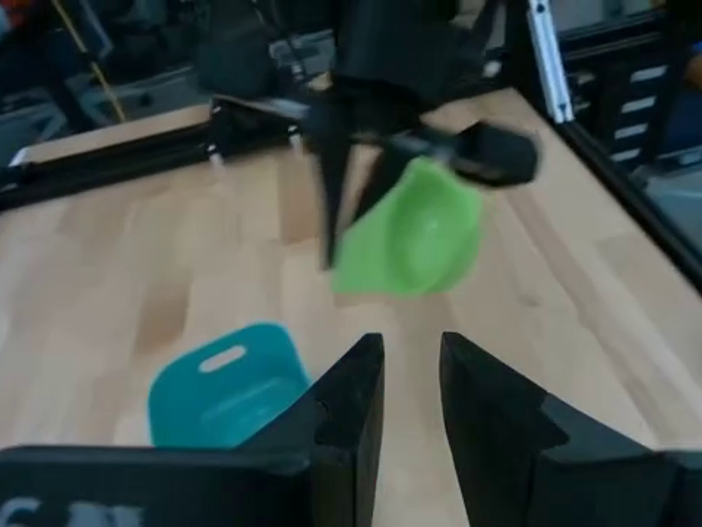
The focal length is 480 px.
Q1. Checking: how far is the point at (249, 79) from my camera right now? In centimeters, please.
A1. Depth: 23.8cm.

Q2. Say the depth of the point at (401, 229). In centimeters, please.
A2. 19.6cm or so.

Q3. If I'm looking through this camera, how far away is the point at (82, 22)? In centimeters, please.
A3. Maybe 238.1cm.

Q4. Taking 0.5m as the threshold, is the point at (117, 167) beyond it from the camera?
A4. yes

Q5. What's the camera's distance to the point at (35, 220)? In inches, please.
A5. About 24.4in.

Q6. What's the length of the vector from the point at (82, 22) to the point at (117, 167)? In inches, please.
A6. That's roughly 89.6in.

